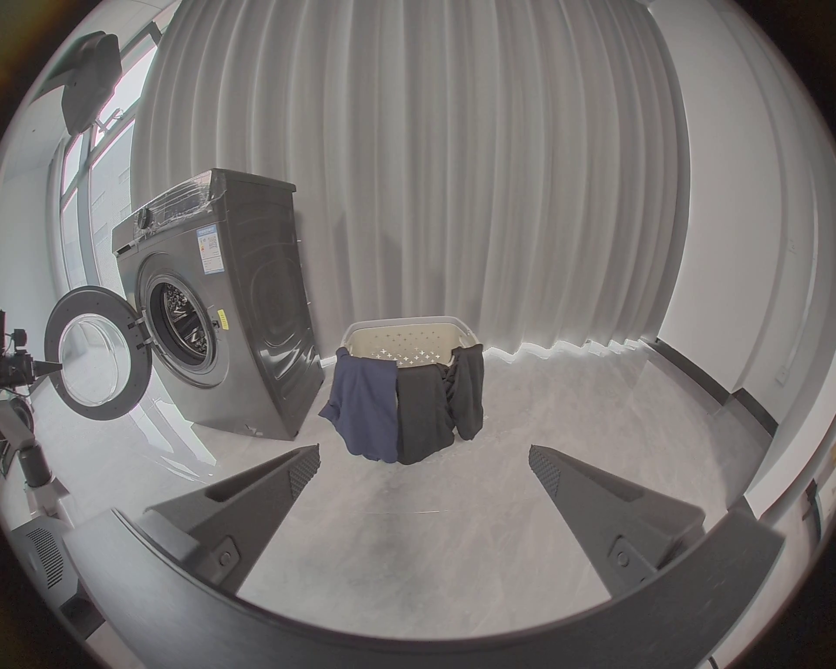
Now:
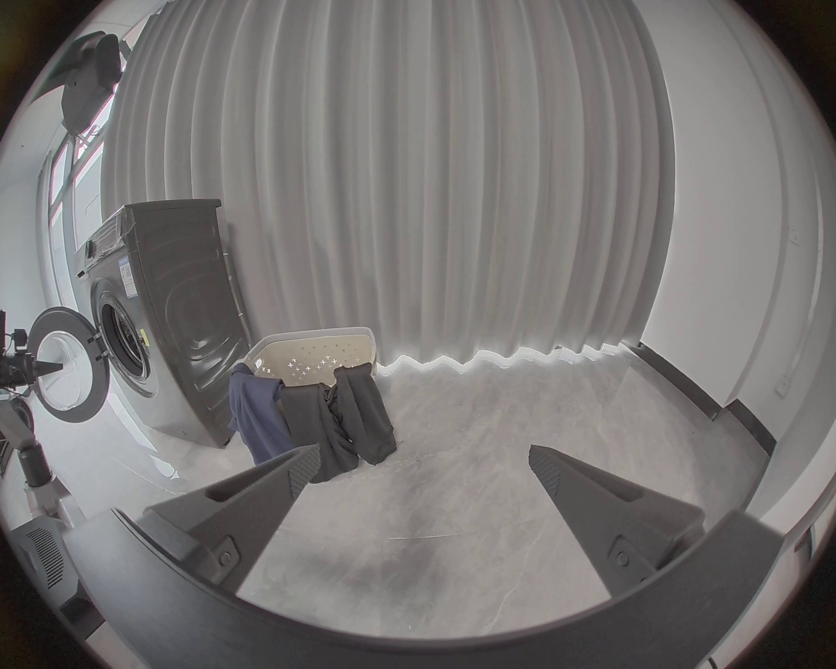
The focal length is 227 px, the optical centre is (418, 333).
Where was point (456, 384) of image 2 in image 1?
[510, 372]
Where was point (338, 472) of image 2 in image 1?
[433, 451]
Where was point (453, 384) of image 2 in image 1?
[508, 372]
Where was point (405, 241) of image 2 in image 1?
[470, 241]
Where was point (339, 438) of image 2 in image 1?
[447, 416]
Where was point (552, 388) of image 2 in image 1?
[590, 376]
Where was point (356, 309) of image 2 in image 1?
[418, 303]
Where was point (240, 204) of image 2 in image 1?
[307, 193]
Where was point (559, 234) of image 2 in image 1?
[596, 241]
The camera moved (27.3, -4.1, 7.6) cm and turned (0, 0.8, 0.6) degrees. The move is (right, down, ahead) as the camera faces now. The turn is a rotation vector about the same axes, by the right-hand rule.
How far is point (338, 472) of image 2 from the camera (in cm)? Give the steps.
In image 1: (433, 451)
Lens distortion: too large to triangulate
Estimated depth ≈ 56.9 cm
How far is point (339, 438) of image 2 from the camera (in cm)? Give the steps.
In image 1: (447, 416)
Lens distortion: too large to triangulate
Estimated depth ≈ 53.0 cm
